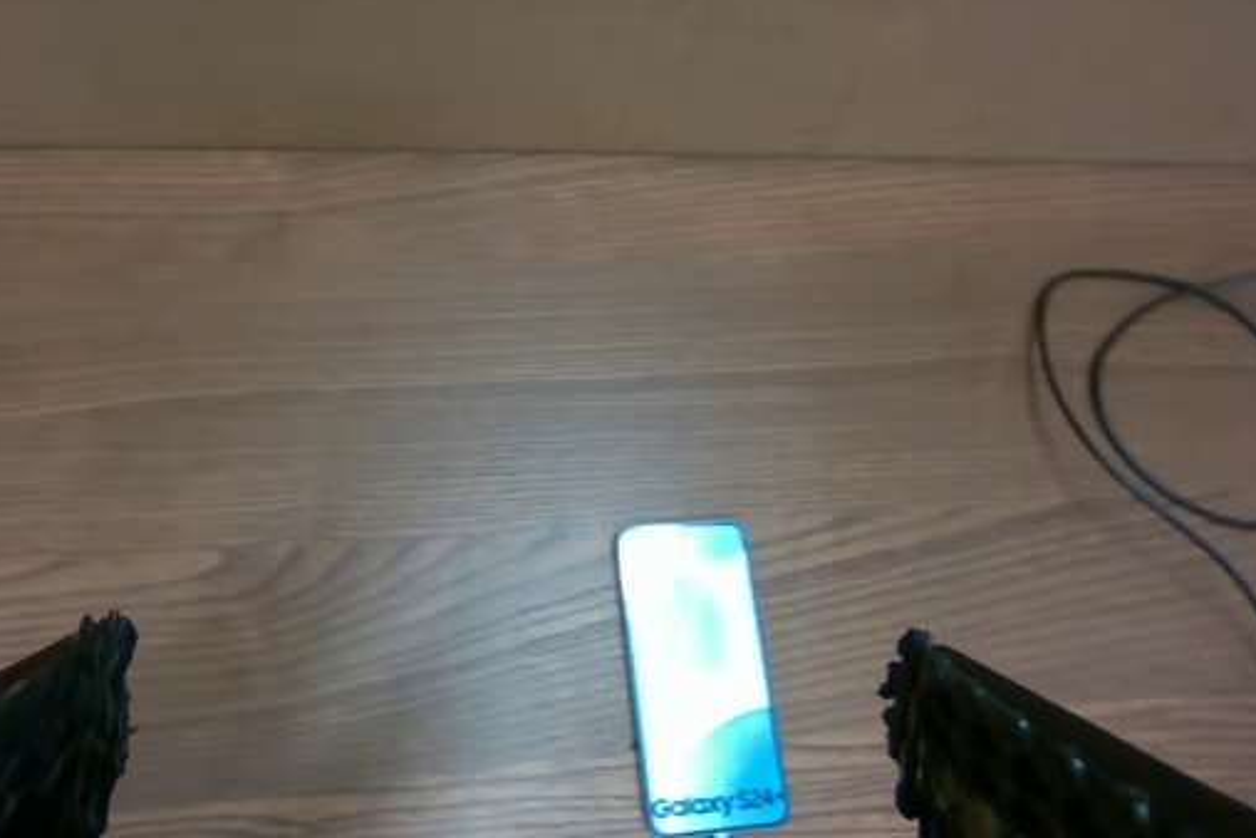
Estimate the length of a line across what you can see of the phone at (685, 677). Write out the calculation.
Physical size ≈ 7.3 cm
Edge pixels: (633, 683), (763, 669)
Size in pixels = √((763 − 633)² + (683 − 669)²) = 131 px
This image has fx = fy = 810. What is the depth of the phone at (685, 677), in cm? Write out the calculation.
Depth = focal length × physical size ÷ size in pixels = 810 × 7.3 ÷ 131 = 45.1 cm
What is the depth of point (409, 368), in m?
0.48
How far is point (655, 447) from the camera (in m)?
0.48
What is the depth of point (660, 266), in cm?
52.9
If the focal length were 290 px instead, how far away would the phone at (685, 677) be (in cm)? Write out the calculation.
Depth = focal length × physical size ÷ size in pixels = 290 × 7.3 ÷ 131 = 16.2 cm
